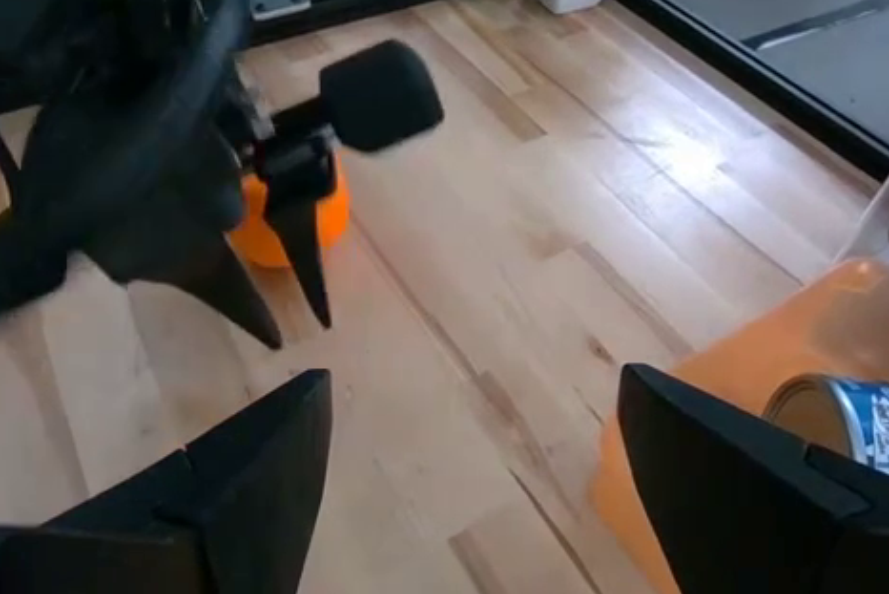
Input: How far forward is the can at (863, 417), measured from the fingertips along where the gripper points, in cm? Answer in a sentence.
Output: Along where the gripper points, the separation between its tips and the can at (863, 417) is 10.4 cm.
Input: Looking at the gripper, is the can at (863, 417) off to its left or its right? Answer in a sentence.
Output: Compared with the jaws, the can at (863, 417) is off to the right.
